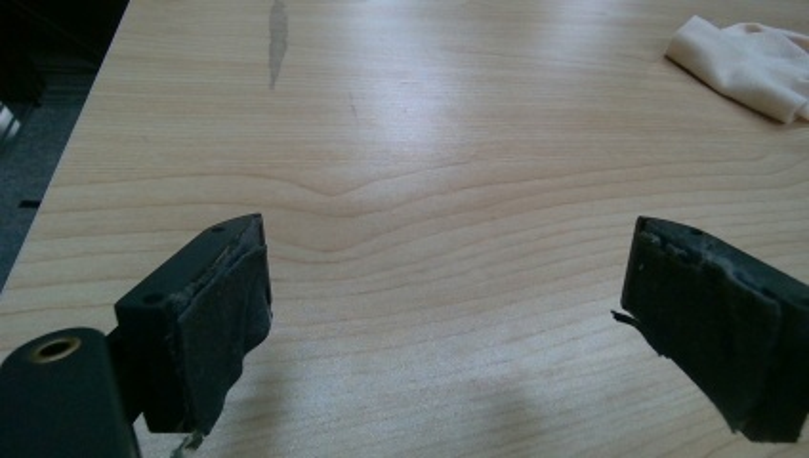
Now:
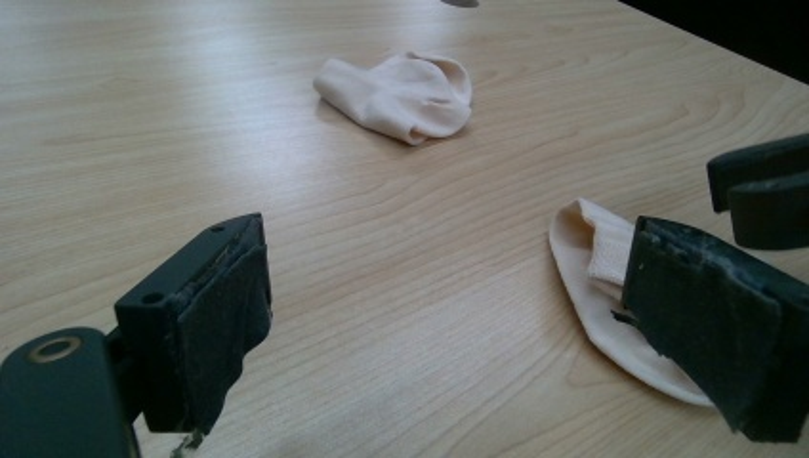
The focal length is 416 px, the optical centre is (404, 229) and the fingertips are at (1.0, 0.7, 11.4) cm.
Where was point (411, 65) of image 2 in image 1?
[774, 38]
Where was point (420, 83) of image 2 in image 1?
[782, 58]
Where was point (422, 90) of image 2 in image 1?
[793, 67]
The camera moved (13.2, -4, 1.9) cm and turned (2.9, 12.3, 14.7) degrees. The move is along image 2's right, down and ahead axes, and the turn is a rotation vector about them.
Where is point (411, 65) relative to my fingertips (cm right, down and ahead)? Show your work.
Match in image 1: (774, 38)
Lens distortion: small
With the camera's turn undone = (774, 38) rotated by (-2.9, -12.3, -14.7) degrees = (587, 22)
Parallax in x = 587 - 411 = 176 px
Pixels from centre = 587 - 404 = 183 px
Depth = (focal length · move right - pixels from centre · move ahead) / parallax = (416 · 13.2 - 183 · 1.9) / 176 = (5491.2 - 347.7) / 176 = 5143.5 / 176 = 29.2 cm
Right of the camera = (x - centre x) · depth / focal length = (411 - 404) · 29.2 / 416 = 0.5 cm
Down from the camera = (y - centre y) · depth / focal length = (65 - 229) · 29.2 / 416 = -11.5 cm
From the fingertips = (right, down, depth) - fingertips = (0.5, -11.5, 29.2) - (1.0, 0.7, 11.4) = (-0.5, -12.2, 17.8) cm
If I closed now, would that point be between the fingertips? no
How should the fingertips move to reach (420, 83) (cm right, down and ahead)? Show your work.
Match in image 1: (782, 58)
Lens distortion: small
With the camera's turn undone = (782, 58) rotated by (-2.9, -12.3, -14.7) degrees = (597, 38)
Parallax in x = 597 - 420 = 177 px
Pixels from centre = 597 - 404 = 193 px
Depth = (focal length · move right - pixels from centre · move ahead) / parallax = (416 · 13.2 - 193 · 1.9) / 177 = (5491.2 - 366.7) / 177 = 5124.5 / 177 = 29.0 cm
Right of the camera = (x - centre x) · depth / focal length = (420 - 404) · 29.0 / 416 = 1.1 cm
Down from the camera = (y - centre y) · depth / focal length = (83 - 229) · 29.0 / 416 = -10.2 cm
From the fingertips = (right, down, depth) - fingertips = (1.1, -10.2, 29.0) - (1.0, 0.7, 11.4) = (0.1, -10.9, 17.6) cm
If I closed now, would that point be between the fingertips? no
